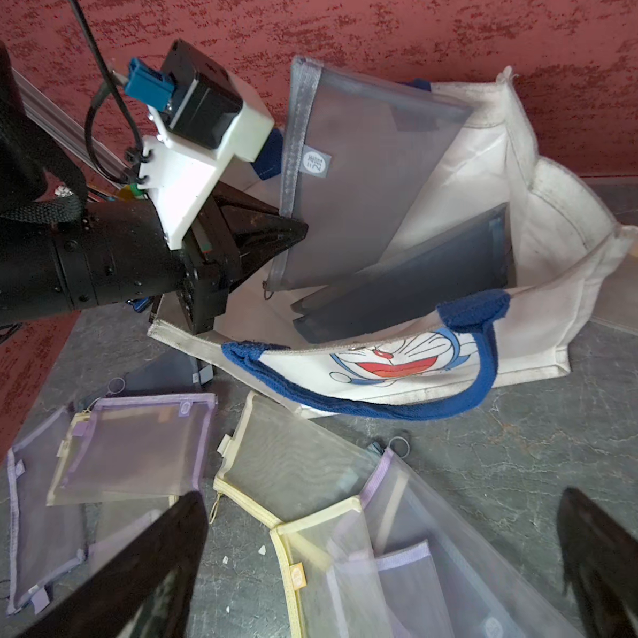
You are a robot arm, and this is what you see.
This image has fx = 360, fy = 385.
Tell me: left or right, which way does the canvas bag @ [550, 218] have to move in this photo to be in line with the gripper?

Left

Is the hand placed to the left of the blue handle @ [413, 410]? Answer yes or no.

Yes

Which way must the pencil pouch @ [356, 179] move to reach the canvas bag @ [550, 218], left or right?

Right

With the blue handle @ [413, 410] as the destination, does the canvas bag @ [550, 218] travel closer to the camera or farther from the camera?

Farther

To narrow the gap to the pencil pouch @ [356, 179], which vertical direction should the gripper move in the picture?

Up

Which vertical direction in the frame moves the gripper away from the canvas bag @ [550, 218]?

Down

